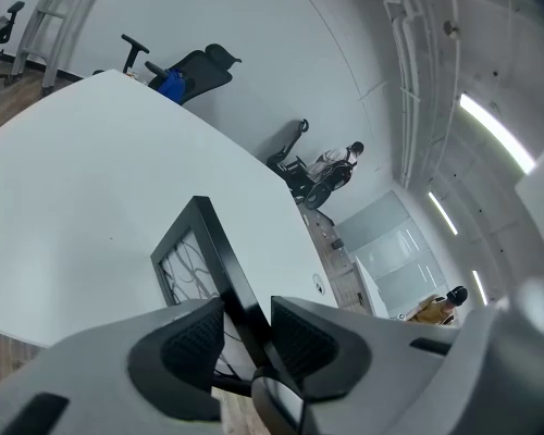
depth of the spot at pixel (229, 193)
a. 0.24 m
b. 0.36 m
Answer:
b
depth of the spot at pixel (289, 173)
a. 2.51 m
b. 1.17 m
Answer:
a
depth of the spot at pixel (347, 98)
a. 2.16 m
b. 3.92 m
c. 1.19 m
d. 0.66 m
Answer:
a
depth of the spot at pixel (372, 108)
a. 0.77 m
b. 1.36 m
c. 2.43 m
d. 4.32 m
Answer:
c
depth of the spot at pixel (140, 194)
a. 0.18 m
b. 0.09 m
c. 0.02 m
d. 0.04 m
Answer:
a
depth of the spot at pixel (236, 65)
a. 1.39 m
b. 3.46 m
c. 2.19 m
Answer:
a
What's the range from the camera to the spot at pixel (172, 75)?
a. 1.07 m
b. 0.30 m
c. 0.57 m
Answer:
c
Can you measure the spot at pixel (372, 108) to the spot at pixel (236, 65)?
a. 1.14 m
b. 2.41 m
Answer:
b
